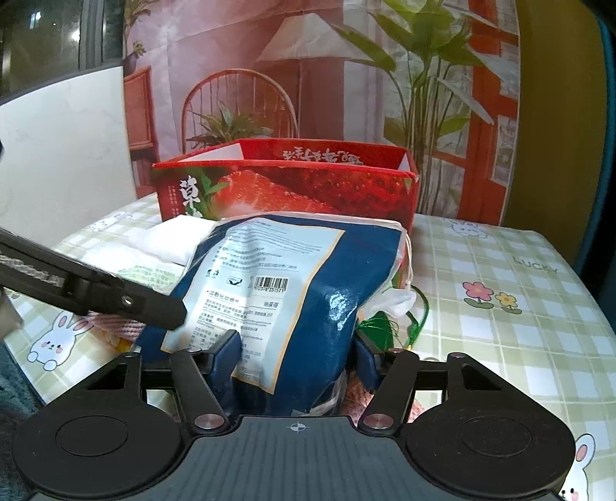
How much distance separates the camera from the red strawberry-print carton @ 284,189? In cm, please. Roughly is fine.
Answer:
Its depth is about 28 centimetres.
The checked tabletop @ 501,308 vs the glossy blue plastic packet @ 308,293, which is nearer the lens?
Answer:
The glossy blue plastic packet sits closer.
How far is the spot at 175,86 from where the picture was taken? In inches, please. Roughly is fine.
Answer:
The depth is 28 inches.
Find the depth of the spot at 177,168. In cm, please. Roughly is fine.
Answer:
Depth: 31 centimetres.
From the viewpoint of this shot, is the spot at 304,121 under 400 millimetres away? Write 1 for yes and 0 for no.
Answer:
0
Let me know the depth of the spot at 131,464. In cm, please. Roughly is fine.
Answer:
It's about 4 centimetres away.
